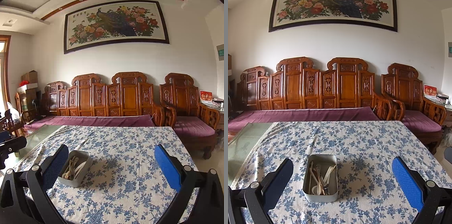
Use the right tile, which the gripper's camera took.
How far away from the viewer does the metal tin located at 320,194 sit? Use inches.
13.6 in

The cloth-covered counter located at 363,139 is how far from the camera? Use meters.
0.723 m

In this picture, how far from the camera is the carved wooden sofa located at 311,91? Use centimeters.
154.1 cm

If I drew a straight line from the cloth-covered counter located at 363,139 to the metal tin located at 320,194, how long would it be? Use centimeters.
44.5 cm

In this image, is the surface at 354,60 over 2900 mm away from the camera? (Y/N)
N

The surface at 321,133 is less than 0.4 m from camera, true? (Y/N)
N

